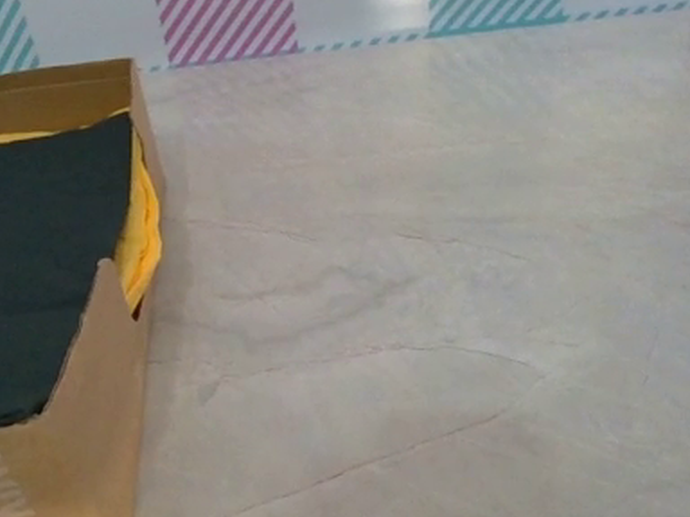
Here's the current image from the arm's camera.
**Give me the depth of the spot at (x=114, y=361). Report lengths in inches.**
7.0in

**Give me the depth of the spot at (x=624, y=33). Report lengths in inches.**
17.0in

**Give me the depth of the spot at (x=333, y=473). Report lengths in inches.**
7.4in

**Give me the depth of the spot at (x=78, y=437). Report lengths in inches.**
5.8in

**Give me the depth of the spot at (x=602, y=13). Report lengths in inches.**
19.3in

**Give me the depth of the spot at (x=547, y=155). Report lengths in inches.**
12.7in

